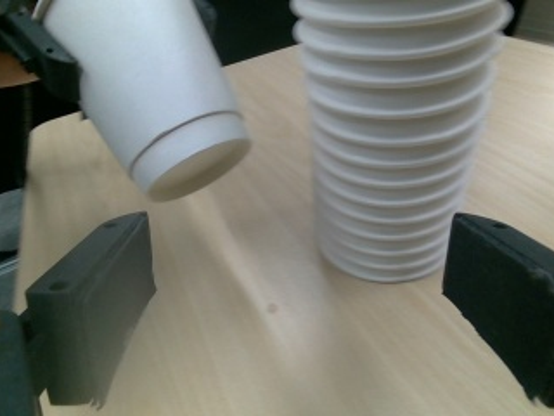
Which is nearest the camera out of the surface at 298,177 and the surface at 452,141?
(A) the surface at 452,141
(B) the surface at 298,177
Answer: A
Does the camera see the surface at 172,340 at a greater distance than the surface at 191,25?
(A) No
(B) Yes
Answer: B
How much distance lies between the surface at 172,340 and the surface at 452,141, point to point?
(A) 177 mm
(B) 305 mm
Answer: A
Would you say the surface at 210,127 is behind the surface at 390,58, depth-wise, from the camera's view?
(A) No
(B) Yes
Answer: B
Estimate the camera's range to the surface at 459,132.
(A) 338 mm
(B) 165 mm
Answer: B
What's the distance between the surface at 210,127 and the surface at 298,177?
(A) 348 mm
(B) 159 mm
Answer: B
